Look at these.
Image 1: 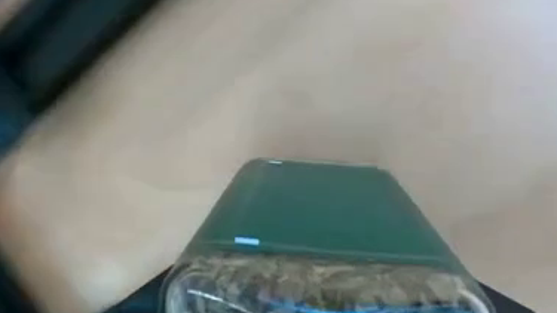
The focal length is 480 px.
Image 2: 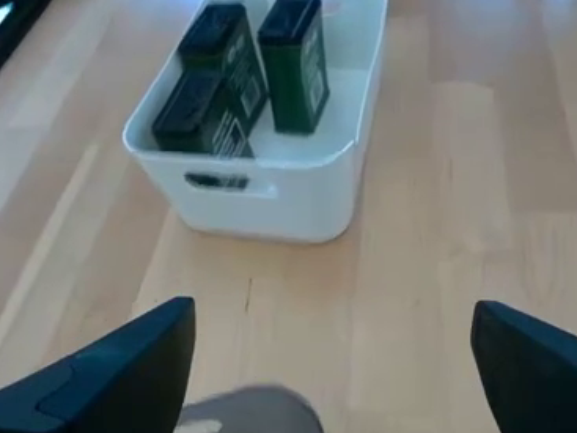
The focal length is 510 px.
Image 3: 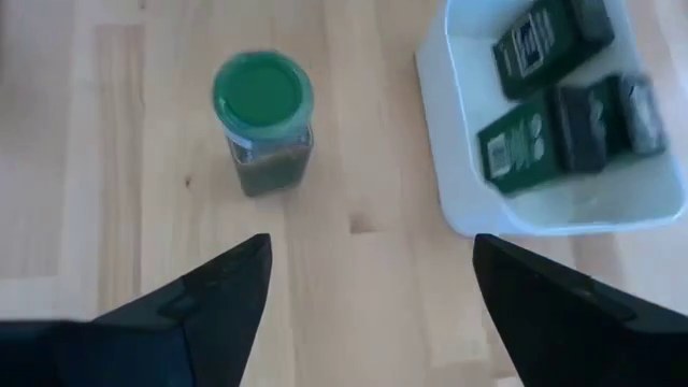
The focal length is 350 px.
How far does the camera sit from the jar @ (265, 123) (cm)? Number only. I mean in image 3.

15.1

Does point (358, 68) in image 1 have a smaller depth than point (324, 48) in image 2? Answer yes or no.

Yes.

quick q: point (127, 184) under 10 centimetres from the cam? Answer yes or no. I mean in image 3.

No.

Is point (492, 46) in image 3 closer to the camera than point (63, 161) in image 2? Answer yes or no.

Yes.

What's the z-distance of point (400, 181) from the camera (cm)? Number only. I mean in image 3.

27.4

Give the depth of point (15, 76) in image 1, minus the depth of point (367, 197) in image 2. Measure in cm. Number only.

-20.8

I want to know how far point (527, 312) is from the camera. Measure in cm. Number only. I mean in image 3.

8.3

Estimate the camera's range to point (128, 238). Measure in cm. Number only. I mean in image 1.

16.0

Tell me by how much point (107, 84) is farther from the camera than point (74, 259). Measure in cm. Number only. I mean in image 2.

12.4

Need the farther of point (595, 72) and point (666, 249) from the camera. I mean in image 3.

point (666, 249)

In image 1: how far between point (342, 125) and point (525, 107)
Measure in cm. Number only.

4.7

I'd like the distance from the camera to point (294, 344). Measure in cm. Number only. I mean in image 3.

23.1

